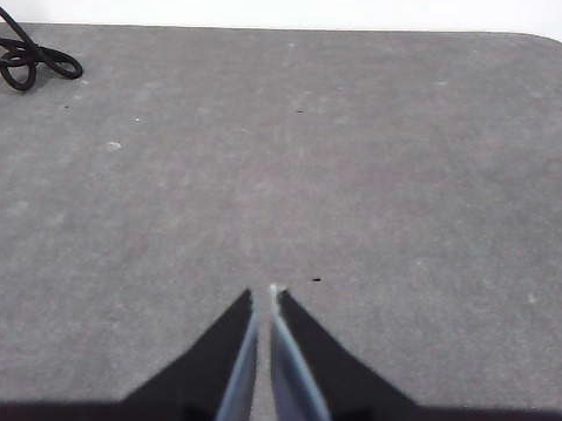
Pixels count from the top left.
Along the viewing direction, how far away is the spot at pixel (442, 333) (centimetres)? It's 28.2 cm away.
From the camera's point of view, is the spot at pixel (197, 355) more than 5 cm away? Yes.
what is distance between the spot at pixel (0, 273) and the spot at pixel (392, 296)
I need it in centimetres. About 22.5 cm.
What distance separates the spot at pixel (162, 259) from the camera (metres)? The spot at pixel (162, 259) sits about 0.320 m away.
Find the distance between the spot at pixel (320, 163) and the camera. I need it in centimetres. Around 42.4 cm.
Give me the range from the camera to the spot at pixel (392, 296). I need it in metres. Close to 0.303 m.
